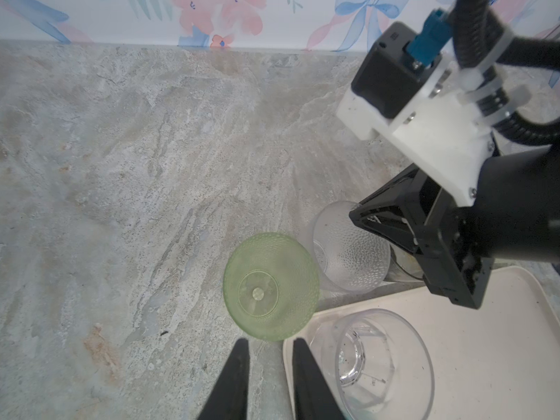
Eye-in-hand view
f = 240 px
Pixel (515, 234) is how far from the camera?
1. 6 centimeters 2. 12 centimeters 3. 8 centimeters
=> 2. 12 centimeters
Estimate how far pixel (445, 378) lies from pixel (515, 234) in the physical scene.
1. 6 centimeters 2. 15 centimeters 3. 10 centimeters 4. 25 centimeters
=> 4. 25 centimeters
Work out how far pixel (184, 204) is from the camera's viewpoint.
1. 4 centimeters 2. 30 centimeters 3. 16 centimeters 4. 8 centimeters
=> 2. 30 centimeters
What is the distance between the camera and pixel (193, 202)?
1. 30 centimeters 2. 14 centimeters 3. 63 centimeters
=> 1. 30 centimeters
